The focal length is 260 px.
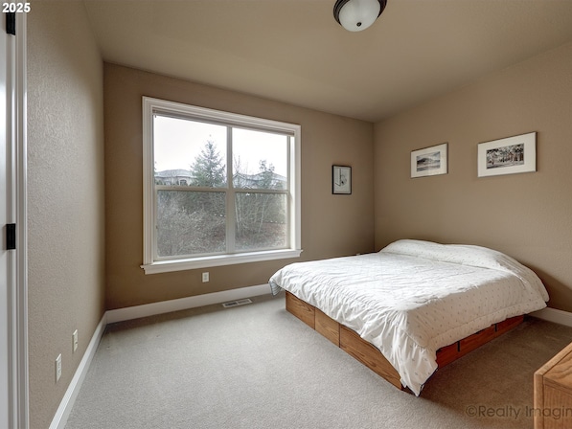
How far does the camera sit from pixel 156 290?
2914 millimetres

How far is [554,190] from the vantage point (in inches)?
98.0

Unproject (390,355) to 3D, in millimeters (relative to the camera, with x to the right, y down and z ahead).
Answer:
(664, 896, 1610)

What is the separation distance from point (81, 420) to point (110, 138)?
2395 millimetres

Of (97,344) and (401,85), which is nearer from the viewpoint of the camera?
(97,344)

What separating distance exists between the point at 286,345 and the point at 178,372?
2.78 ft

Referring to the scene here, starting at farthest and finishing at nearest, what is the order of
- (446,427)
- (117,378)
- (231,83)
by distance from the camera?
(231,83) > (117,378) > (446,427)

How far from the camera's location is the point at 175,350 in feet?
7.11

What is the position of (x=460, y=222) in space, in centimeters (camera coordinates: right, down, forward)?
(227, 11, 327)

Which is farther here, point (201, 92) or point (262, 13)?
point (201, 92)

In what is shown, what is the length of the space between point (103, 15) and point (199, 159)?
1.50 metres

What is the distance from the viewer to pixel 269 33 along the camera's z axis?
7.42 feet

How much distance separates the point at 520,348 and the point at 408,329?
4.46 ft

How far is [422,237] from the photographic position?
373 cm

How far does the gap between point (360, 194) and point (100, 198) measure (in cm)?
357

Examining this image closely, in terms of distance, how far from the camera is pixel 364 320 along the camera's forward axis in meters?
1.81

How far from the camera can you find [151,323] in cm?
268

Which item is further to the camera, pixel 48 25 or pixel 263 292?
pixel 263 292

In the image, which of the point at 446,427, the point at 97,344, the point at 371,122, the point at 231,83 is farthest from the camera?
the point at 371,122

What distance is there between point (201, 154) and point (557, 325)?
423 cm

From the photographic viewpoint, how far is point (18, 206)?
1050 mm

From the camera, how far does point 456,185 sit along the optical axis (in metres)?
3.31

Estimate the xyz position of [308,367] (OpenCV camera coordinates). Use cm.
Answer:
(17, 113, 190)
